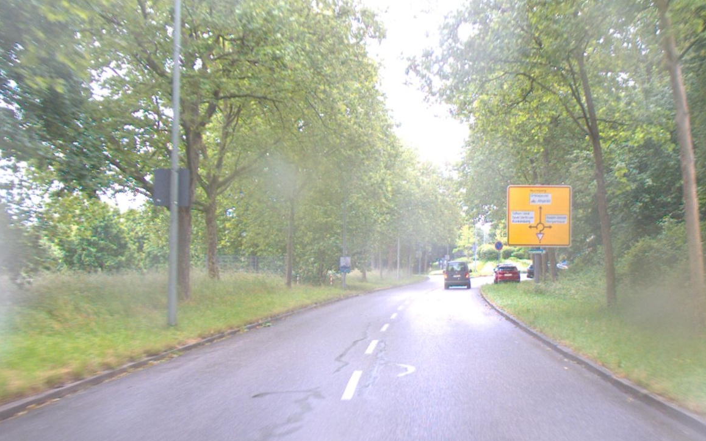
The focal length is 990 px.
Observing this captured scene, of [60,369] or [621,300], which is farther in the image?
[621,300]

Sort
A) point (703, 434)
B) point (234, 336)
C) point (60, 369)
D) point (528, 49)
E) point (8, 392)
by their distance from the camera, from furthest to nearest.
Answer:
point (528, 49) → point (234, 336) → point (60, 369) → point (8, 392) → point (703, 434)

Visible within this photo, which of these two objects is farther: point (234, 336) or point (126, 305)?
point (126, 305)

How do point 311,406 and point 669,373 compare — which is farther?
point 669,373

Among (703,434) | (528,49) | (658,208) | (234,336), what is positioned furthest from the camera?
(658,208)

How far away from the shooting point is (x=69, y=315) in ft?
73.3

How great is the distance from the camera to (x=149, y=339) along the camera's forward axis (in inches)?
692

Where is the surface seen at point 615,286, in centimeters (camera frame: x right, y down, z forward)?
(759, 182, 2794)

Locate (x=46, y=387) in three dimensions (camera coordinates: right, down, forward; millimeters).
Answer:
(-3639, 1907, 12104)

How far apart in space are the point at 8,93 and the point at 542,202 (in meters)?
26.3

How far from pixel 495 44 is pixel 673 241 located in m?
11.1

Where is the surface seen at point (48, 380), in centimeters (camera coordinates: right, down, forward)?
(-367, 185, 1227)

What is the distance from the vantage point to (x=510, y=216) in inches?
1661

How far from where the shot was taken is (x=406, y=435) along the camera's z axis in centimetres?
908

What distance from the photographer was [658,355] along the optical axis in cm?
1415

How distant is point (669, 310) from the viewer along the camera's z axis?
23.0 meters

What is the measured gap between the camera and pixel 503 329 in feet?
80.7

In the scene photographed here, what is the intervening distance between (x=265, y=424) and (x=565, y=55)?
60.2 ft

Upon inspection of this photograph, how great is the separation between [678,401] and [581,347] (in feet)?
20.8

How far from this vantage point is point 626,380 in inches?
509

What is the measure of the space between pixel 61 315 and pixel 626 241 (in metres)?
23.7

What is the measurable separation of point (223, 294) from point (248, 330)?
12798mm

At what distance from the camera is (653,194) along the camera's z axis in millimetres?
37755
